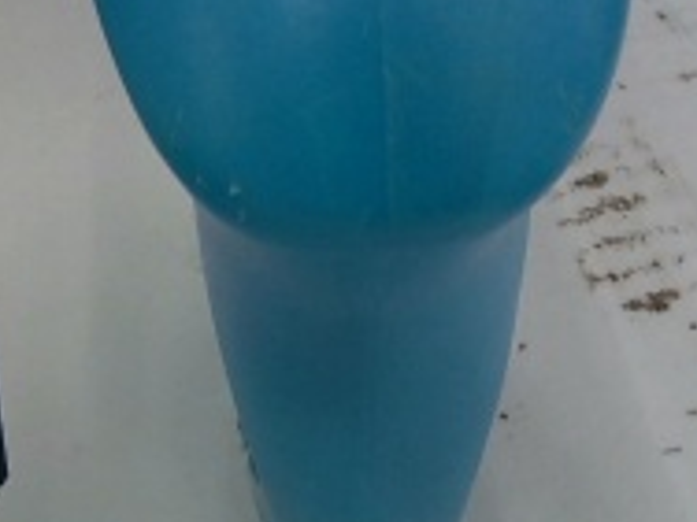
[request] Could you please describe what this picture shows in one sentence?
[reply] A close-up of a smooth blue object, with a wide rounded upper part and a narrower tapering lower part, against a pale surface with some dark brown marks on the right.
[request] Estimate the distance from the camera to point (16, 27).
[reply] Maybe 0.307 m.
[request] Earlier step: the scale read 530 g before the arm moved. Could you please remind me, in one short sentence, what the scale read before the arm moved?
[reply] The scale read 530 g.
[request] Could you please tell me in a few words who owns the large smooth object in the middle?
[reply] Sorry, the photo can't tell.
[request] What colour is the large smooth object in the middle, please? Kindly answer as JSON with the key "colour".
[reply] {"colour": "blue"}
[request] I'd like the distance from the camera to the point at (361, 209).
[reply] Approximately 0.065 m.
